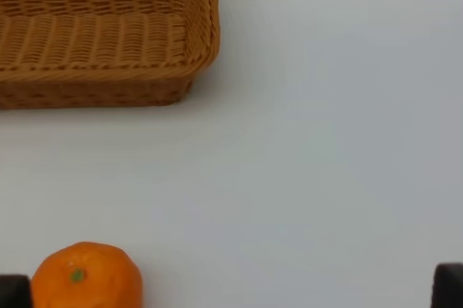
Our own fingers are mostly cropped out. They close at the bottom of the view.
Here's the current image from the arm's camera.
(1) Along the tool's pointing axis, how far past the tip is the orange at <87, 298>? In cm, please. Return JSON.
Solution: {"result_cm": 19.6}
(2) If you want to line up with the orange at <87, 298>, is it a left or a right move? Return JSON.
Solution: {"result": "left"}
